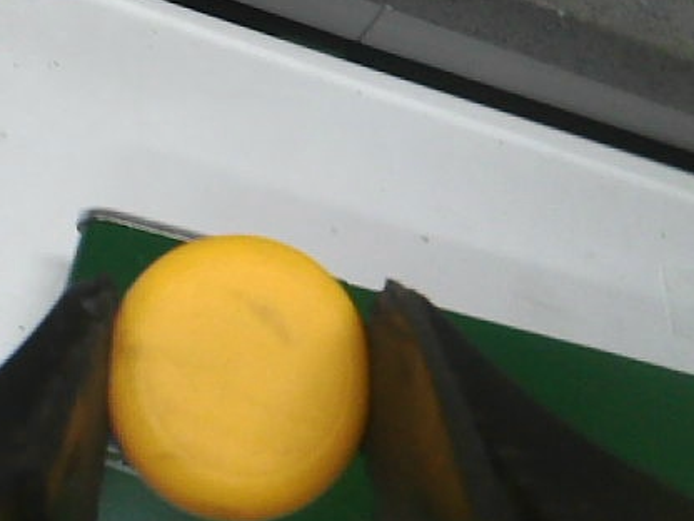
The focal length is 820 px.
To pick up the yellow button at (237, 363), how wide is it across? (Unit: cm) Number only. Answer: 3.6
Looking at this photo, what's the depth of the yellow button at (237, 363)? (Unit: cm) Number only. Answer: 11.4
